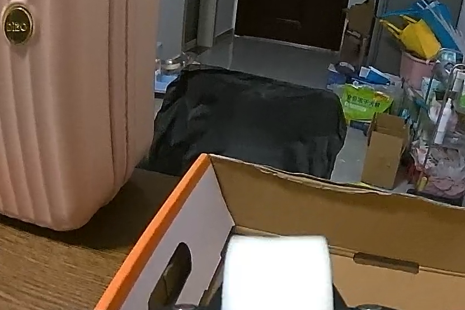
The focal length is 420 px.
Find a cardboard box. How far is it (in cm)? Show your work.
Position in the image: (388, 135)
Edge pixels: (367, 145), (401, 155)
Span in the image = √((401 - 367)² + (155 - 145)²) = 35 px
Actual span ≈ 17.2 cm
Distance = focal length × actual span / span in the image = 420 × 17.2 / 35 = 206.4 cm
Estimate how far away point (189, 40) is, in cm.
353.5
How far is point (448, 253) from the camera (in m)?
0.34
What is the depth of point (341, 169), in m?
2.15
